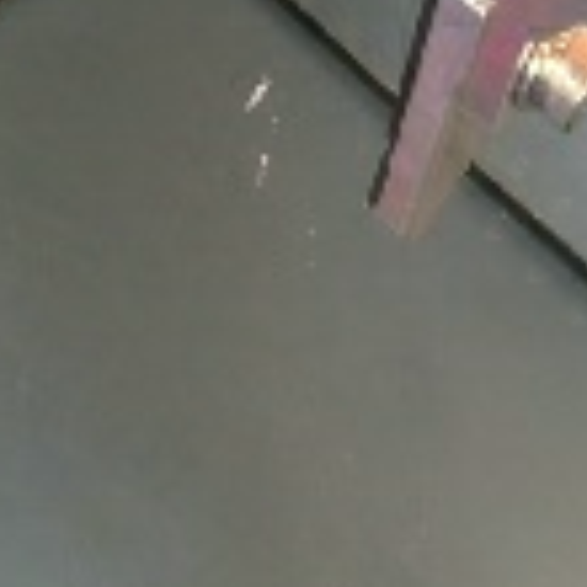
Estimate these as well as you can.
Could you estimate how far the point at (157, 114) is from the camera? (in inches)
It's about 14.2in away.
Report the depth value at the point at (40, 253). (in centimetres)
It's 32.6cm away.
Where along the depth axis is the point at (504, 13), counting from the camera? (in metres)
0.110m from the camera.
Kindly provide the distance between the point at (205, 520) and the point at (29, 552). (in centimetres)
About 6.0cm, straight-line.
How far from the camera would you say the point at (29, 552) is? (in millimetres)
Approximately 281mm.
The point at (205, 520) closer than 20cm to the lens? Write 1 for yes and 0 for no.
0
